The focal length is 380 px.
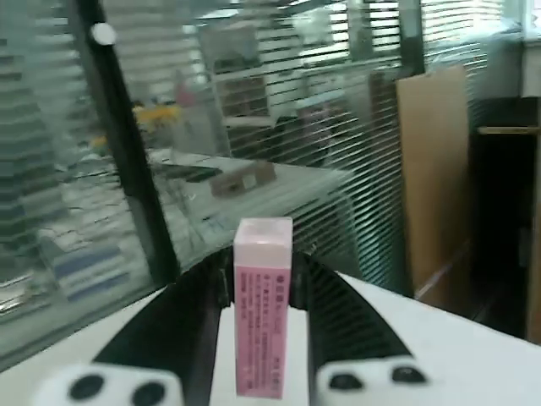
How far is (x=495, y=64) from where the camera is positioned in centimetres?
150.5

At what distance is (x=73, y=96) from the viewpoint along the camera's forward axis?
0.61 m

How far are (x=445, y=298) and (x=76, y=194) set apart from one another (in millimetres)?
1330

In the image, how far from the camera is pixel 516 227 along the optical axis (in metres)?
1.59

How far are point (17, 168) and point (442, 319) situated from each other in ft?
2.14

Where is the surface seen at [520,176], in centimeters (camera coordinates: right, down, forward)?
(95.2, -10.6, 150.5)

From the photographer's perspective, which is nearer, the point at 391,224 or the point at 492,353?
the point at 492,353

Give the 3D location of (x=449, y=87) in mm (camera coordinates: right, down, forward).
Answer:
(555, -375, 1242)

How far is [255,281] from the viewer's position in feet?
0.41

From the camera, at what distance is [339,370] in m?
0.08

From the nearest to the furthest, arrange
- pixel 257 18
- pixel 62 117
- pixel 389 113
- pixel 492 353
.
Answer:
1. pixel 492 353
2. pixel 62 117
3. pixel 257 18
4. pixel 389 113

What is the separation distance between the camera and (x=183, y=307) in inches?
3.89

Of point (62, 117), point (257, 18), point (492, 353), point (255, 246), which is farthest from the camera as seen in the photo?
point (257, 18)

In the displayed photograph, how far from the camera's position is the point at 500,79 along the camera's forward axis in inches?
61.15

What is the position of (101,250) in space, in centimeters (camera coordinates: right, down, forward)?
(-31.4, 8.4, 67.6)

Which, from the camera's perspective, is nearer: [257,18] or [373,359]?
[373,359]

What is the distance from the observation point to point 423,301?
1340 mm

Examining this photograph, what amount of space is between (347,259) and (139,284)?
1.945 feet

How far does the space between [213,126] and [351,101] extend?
0.42m

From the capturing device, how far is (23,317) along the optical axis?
2.001ft

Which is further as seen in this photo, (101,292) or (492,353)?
(101,292)

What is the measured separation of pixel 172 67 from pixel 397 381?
0.72 m

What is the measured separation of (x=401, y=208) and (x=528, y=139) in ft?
2.08
